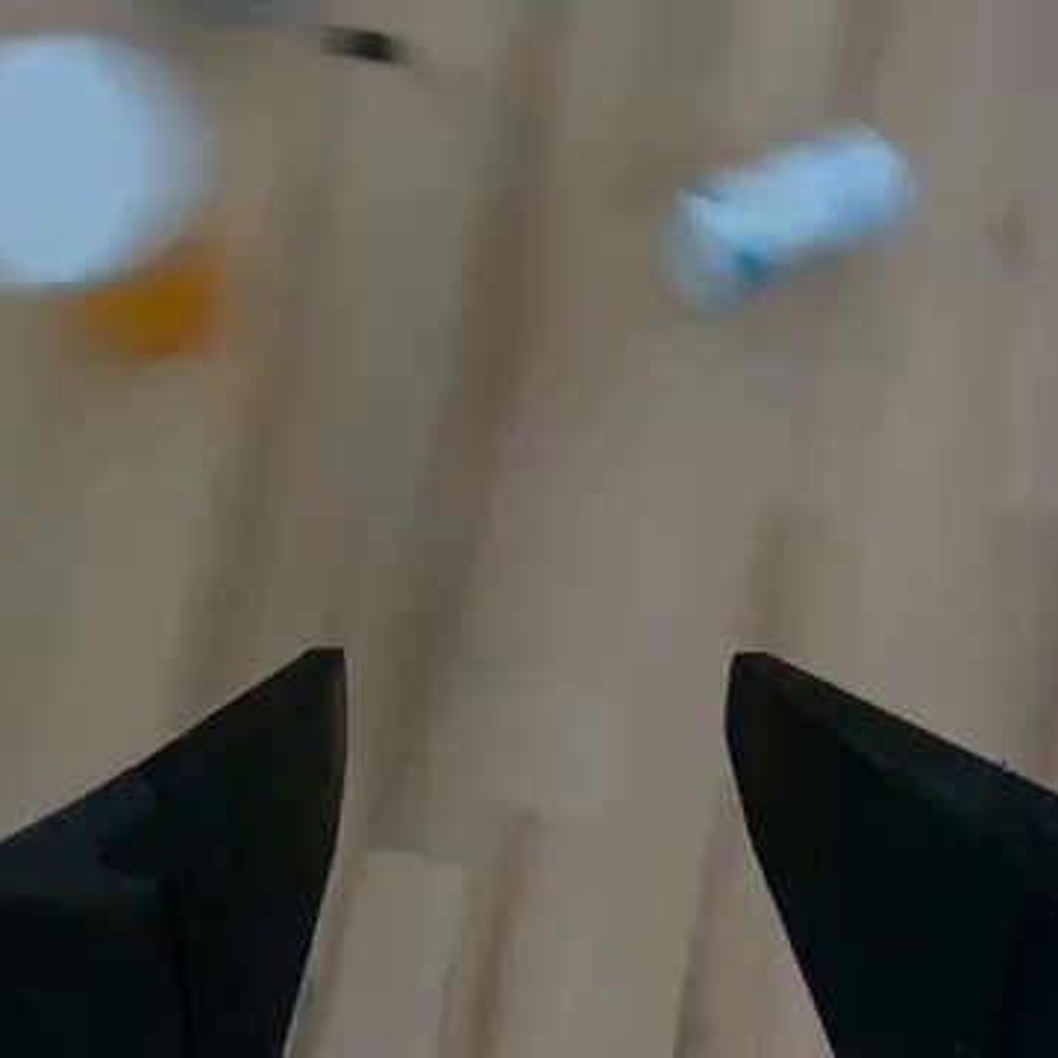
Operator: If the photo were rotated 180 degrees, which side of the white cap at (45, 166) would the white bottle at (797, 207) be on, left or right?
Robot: left
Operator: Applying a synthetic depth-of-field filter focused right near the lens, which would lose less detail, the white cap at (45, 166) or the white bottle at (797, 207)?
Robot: the white cap
